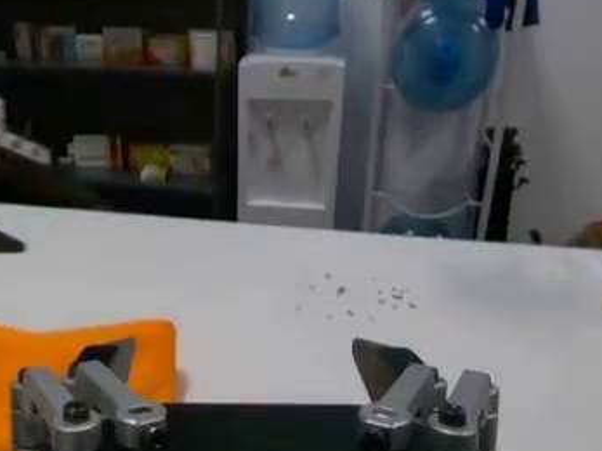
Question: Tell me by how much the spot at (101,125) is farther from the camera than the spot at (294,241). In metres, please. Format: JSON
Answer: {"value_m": 1.37}

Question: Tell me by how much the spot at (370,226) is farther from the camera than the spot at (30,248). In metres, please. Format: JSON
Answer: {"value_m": 1.22}

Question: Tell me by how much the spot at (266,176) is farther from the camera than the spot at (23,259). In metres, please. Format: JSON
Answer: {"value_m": 1.12}

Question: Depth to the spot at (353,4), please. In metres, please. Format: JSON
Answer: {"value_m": 1.85}

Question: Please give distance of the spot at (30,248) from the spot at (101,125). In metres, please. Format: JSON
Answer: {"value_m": 1.55}

